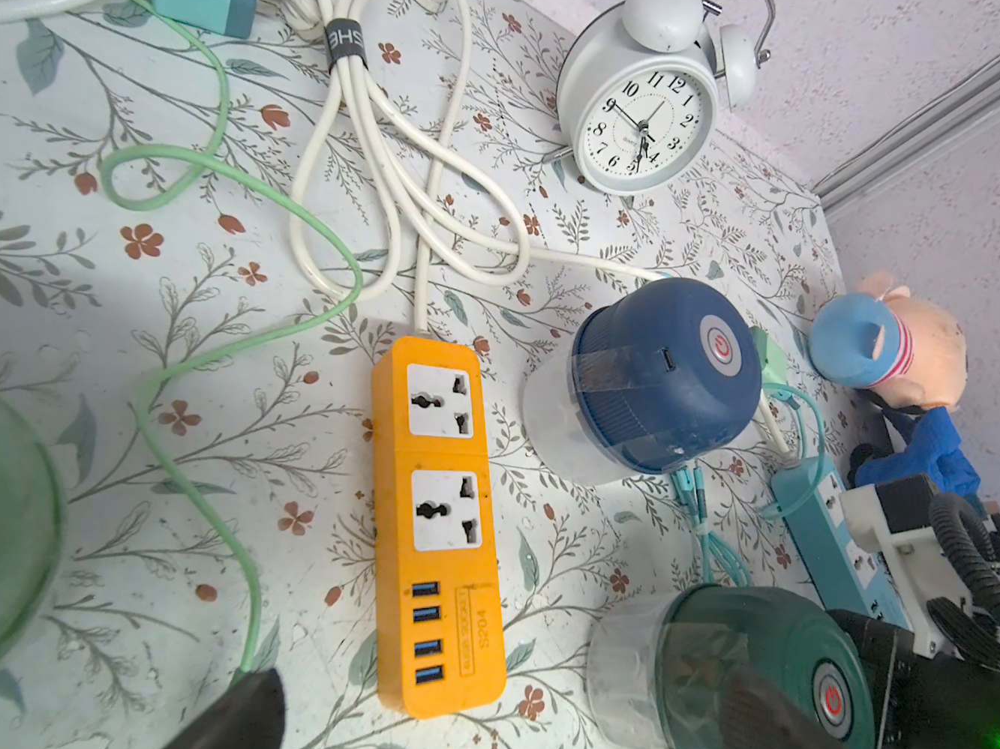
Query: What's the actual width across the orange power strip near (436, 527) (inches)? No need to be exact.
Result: 2 inches
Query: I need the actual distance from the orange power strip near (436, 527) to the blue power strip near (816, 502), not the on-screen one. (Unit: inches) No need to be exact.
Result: 12 inches
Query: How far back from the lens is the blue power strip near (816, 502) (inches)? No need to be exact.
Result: 15 inches
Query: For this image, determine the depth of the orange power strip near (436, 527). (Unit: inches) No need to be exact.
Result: 9 inches
